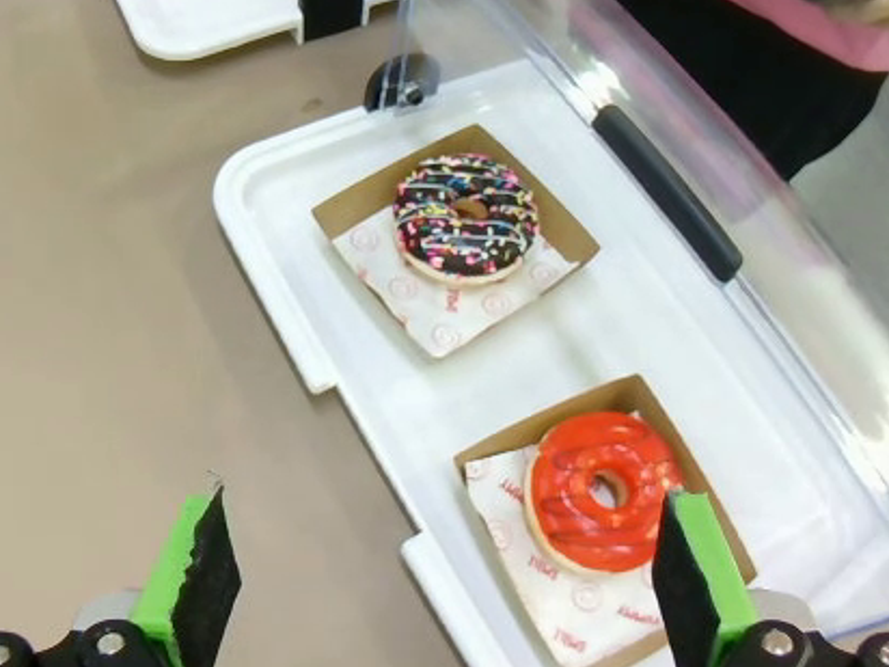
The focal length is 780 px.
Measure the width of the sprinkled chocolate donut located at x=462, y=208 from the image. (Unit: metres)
0.091 m
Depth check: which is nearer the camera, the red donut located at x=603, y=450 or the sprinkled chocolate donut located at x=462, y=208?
the red donut
